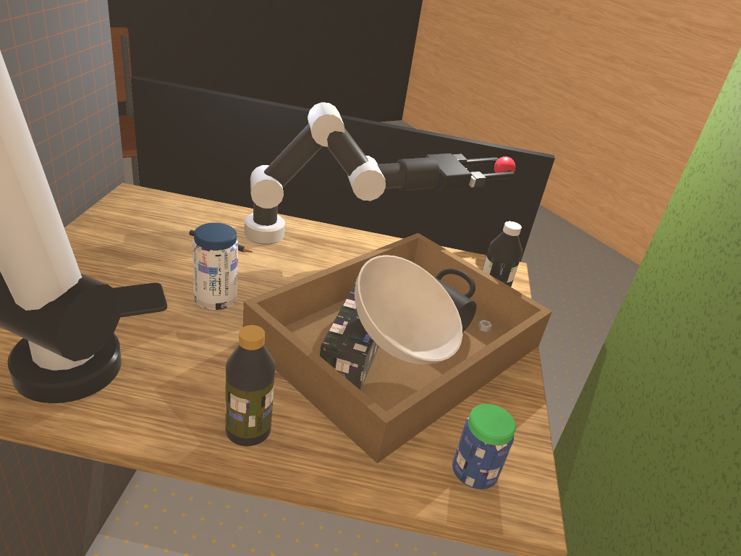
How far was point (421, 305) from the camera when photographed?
3.064 ft

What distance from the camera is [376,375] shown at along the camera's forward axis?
0.89 metres

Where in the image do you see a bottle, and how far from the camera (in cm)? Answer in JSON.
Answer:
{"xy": [250, 389], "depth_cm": 69.8}

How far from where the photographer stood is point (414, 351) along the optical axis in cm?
87.6

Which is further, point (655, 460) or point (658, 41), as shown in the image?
point (658, 41)

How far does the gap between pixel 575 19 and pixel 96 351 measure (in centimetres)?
325.2

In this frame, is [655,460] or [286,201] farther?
[286,201]

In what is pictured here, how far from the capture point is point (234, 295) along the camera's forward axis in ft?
3.21

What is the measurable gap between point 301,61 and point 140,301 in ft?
11.05

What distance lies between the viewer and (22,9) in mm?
894

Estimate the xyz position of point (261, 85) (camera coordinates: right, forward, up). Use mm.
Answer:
(-722, 3902, 1278)

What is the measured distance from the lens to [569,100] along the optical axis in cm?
337.6

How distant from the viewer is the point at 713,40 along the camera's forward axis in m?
2.68

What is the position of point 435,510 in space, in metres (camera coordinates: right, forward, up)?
(0.079, 0.713, -0.282)

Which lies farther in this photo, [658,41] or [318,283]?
[658,41]

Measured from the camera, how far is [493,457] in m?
0.71

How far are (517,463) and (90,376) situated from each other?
0.58 metres

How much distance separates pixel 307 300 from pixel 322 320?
43mm
